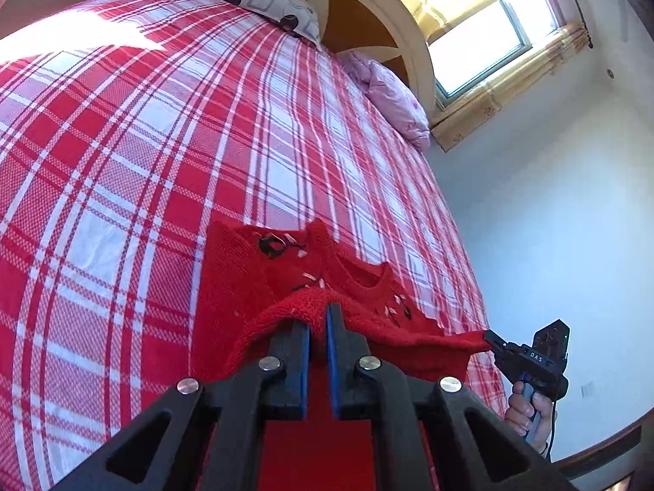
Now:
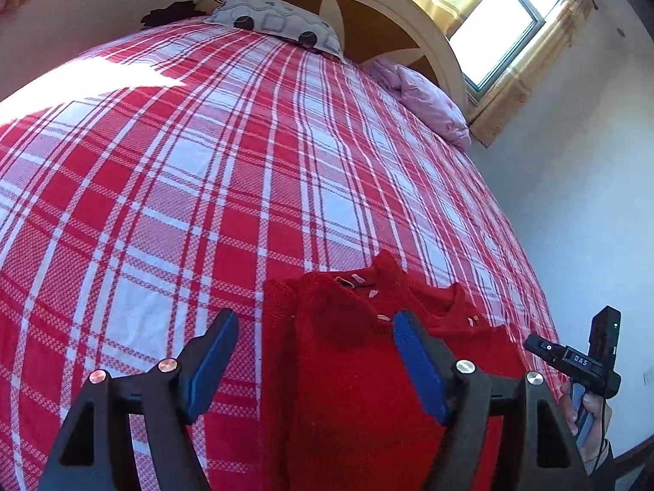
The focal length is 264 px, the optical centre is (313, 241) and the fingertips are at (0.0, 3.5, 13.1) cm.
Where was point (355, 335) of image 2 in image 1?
[281, 288]
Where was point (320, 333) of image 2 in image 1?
[249, 279]
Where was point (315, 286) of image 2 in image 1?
[249, 238]
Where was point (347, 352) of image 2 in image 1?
[271, 297]
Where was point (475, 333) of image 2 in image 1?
[401, 312]
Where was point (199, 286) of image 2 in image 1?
[151, 224]
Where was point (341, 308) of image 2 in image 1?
[270, 261]
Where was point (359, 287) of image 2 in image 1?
[290, 246]
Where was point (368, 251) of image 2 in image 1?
[303, 218]
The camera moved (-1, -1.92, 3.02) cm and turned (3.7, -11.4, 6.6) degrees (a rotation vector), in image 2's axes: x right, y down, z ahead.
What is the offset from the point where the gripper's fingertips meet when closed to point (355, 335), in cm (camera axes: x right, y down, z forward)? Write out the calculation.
Same point in image 1: (281, 288)
Lens distortion: too large to triangulate
Depth: about 18.7 cm
Right of the camera: about 3.2 cm
Down from the camera: about 7.1 cm
From the fingertips = (right, down, depth) - fingertips = (3.2, 7.1, 18.7) - (0.0, 3.5, 13.1) = (3.2, 3.6, 5.6) cm
Between the fingers? no
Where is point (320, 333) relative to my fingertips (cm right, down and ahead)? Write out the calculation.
Same point in image 1: (249, 279)
Lens distortion: too large to triangulate
Depth: about 17.4 cm
Right of the camera: about 0.5 cm
Down from the camera: about 6.3 cm
From the fingertips = (right, down, depth) - fingertips = (0.5, 6.3, 17.4) - (0.0, 3.5, 13.1) = (0.5, 2.8, 4.3) cm
Between the fingers? no
